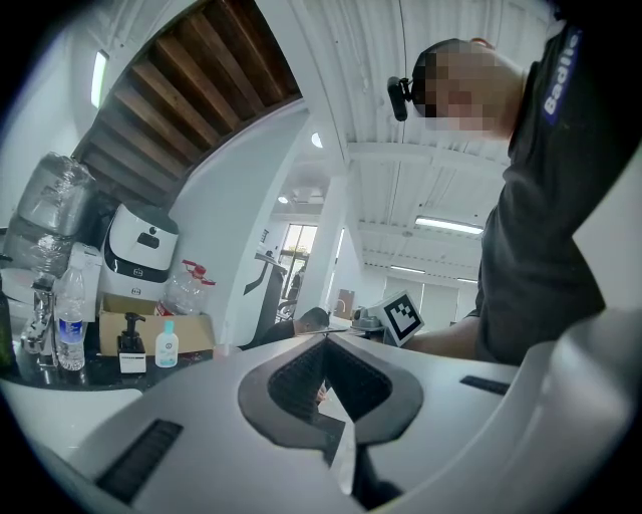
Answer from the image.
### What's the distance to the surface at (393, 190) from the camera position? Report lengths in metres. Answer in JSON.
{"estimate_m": 2.12}

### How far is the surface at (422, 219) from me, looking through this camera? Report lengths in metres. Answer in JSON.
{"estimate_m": 2.02}

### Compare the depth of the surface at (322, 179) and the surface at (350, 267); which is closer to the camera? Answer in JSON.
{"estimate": "surface at (322, 179)"}

